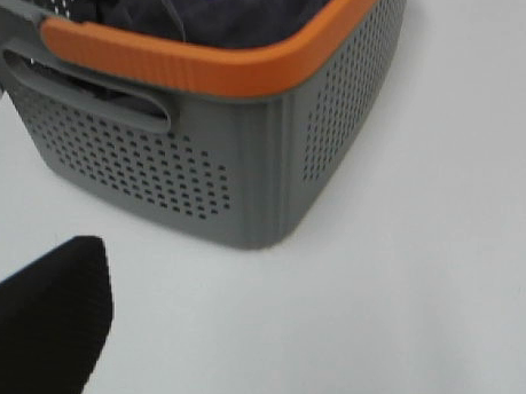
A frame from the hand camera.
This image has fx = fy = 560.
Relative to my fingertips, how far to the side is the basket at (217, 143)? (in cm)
Maybe 6.7 cm left.
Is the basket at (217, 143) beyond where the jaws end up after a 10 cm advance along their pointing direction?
Yes.
